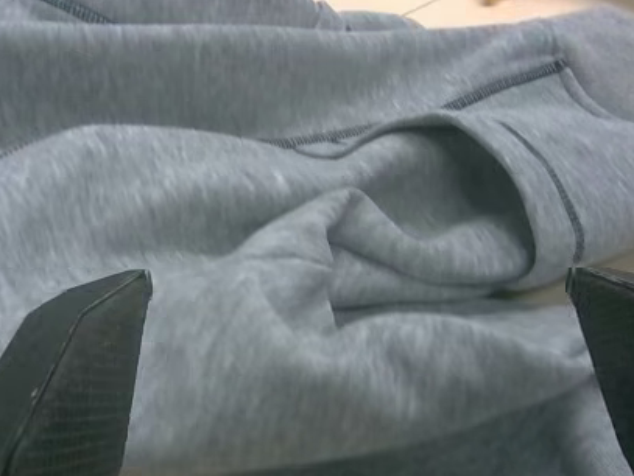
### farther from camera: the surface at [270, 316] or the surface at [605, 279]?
the surface at [270, 316]

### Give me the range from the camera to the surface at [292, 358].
~13.7 cm

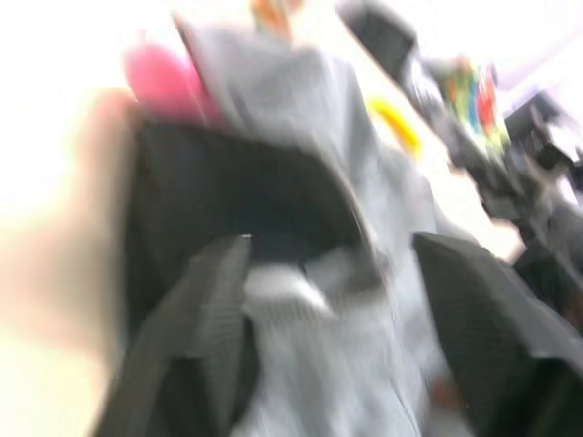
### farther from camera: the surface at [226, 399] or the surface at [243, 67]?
the surface at [243, 67]

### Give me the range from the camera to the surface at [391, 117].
~61.0 cm

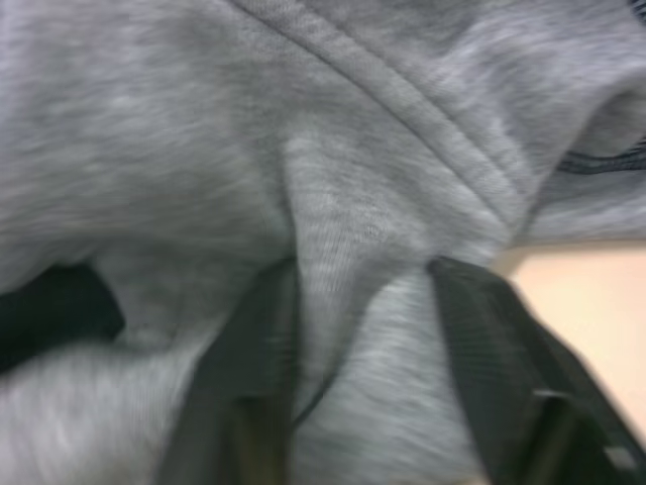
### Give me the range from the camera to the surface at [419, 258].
~9.9 cm

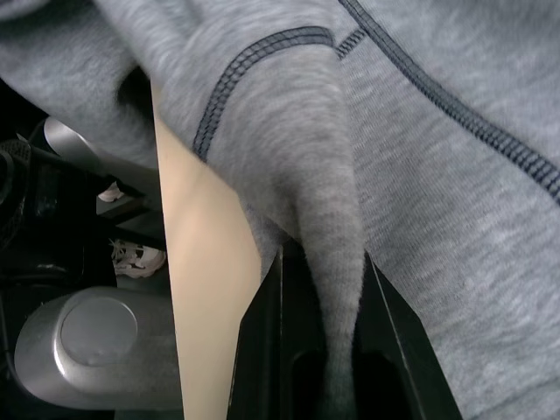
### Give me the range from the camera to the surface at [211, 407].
~10.6 cm

